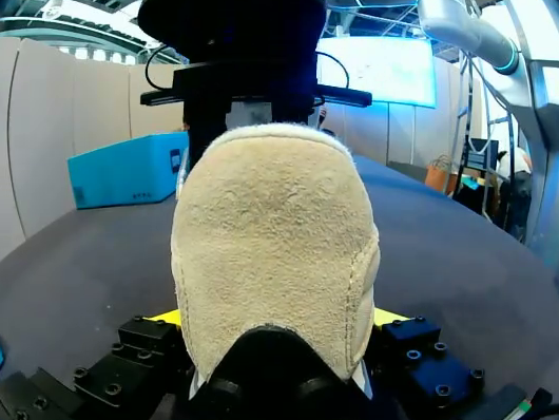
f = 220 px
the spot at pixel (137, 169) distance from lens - 1.3 feet.
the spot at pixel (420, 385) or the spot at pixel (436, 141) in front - The spot at pixel (420, 385).
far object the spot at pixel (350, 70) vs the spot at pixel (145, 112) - The spot at pixel (145, 112).
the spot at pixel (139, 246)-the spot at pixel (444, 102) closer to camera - The spot at pixel (139, 246).
